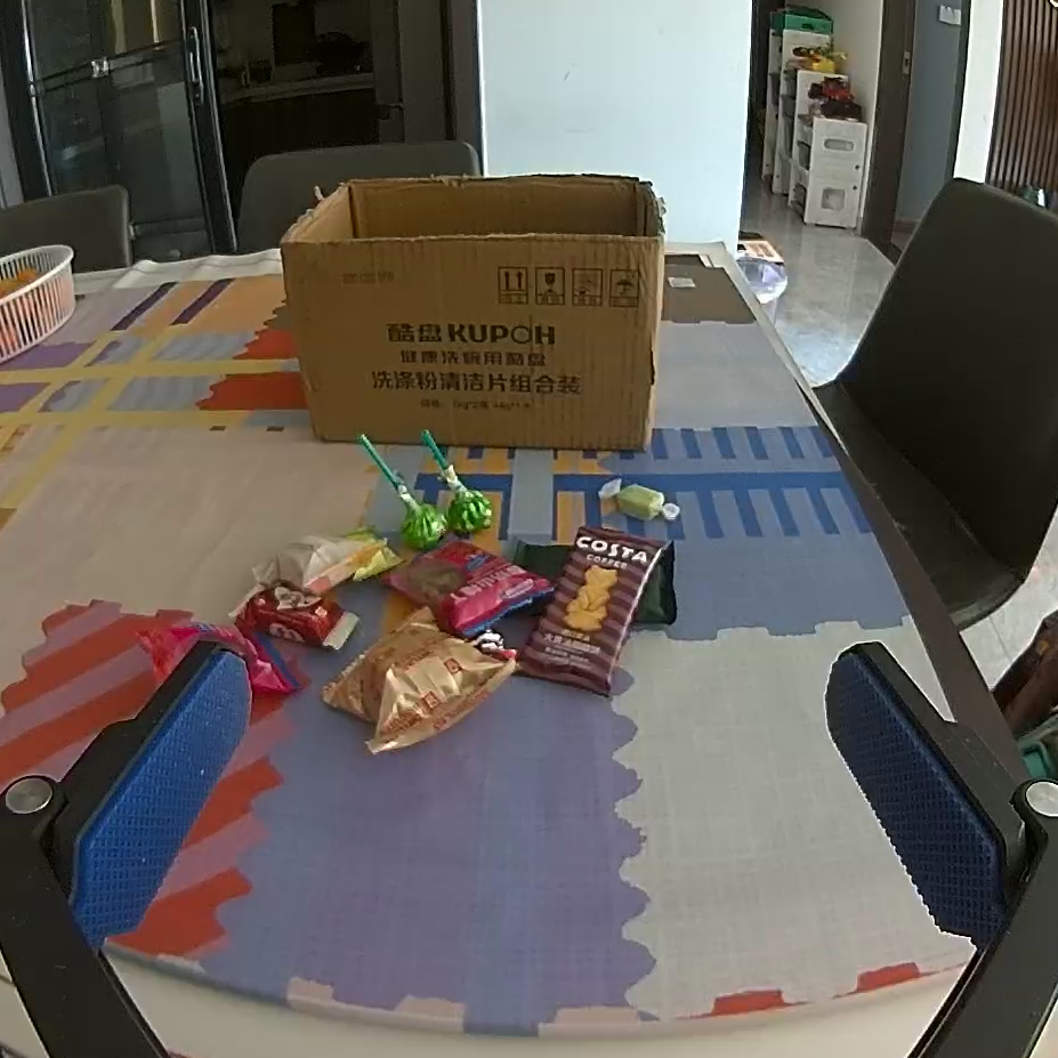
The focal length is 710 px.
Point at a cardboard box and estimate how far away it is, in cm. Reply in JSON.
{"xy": [478, 325], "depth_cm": 41.7}
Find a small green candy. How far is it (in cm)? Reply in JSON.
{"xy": [638, 497], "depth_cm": 41.1}
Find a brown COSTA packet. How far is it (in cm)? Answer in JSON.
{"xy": [595, 607], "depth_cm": 32.9}
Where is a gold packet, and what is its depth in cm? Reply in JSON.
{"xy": [416, 679], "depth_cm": 26.6}
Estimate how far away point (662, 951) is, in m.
0.20
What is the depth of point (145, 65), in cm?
149.8
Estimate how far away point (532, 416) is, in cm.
45.4
